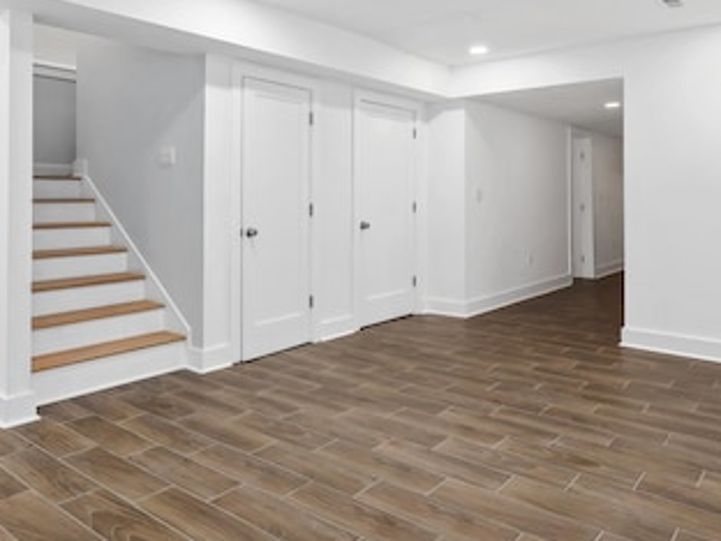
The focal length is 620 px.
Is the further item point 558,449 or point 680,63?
point 680,63

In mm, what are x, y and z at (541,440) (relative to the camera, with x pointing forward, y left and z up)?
(3333, -877, -816)

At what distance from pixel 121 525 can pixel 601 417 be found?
2580 millimetres

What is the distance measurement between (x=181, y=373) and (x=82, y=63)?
9.94 feet

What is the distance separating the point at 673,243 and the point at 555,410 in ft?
6.81

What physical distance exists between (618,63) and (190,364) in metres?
4.13

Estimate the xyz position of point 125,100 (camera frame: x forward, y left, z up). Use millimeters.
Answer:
(4683, 1914, 1382)

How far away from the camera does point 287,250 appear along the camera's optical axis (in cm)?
484

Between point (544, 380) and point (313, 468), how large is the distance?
204cm

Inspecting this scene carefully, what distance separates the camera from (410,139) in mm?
6158

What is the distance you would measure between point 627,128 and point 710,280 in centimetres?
130

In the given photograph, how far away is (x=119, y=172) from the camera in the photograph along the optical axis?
4.82 m

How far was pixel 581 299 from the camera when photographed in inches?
297

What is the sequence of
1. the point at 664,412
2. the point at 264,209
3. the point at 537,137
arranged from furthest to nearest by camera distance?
the point at 537,137 > the point at 264,209 > the point at 664,412

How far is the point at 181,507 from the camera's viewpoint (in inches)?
98.4

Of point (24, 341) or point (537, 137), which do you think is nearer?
point (24, 341)

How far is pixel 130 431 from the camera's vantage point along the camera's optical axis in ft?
10.6

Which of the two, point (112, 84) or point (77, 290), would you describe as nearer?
point (77, 290)

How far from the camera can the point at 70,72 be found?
20.9 ft

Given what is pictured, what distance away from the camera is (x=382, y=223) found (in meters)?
5.86

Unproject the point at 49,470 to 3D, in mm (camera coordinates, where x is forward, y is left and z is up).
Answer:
(2746, 1393, -873)

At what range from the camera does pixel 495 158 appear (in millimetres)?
6733

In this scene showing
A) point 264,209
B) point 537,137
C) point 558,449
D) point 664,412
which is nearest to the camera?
point 558,449
